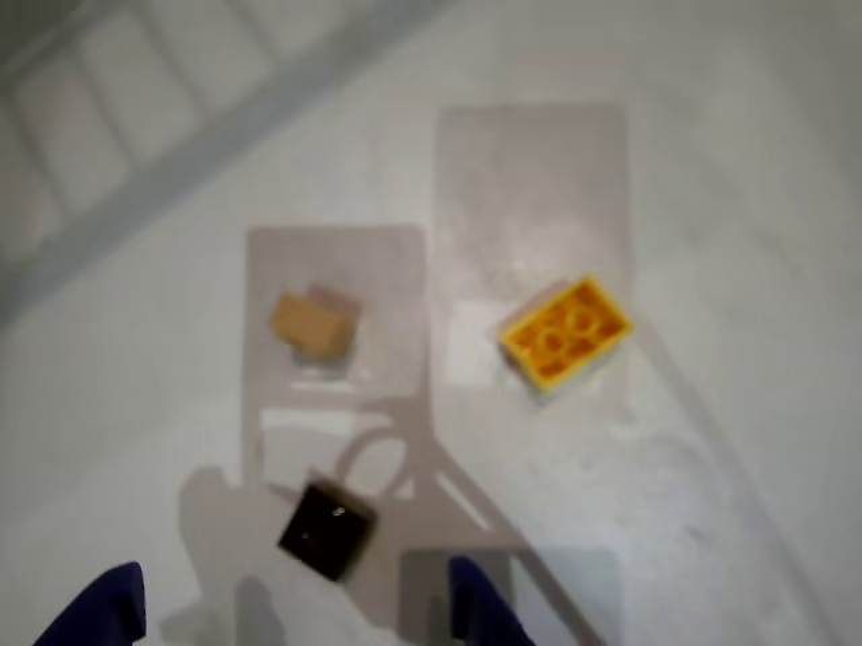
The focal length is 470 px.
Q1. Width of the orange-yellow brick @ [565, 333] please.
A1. Approximately 1.6cm.

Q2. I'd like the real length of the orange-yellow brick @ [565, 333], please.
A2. It's about 2.4cm long.

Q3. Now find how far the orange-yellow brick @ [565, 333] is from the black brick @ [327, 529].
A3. ~6.8cm

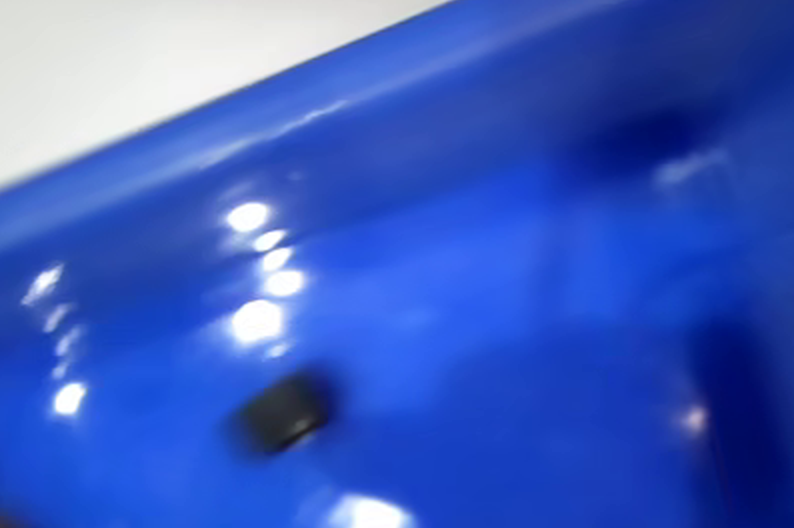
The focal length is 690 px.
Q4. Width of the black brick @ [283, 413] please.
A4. Approximately 1.3cm.

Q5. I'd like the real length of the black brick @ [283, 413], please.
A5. It's about 2.3cm long.

